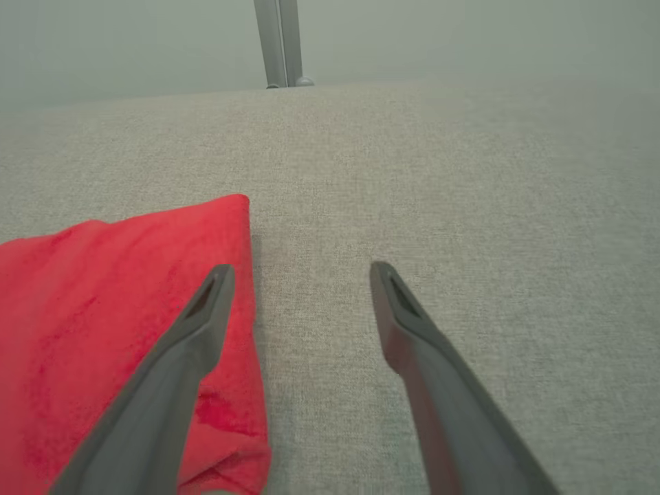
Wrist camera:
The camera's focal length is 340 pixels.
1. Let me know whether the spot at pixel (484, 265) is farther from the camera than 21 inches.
nope
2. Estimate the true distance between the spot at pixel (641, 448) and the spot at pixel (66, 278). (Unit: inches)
about 11.2 inches
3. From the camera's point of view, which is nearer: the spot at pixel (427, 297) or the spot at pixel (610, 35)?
the spot at pixel (427, 297)
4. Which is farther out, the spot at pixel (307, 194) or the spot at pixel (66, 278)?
the spot at pixel (307, 194)
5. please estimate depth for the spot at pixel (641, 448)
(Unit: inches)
about 6.1 inches
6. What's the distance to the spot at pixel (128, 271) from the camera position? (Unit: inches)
about 6.4 inches
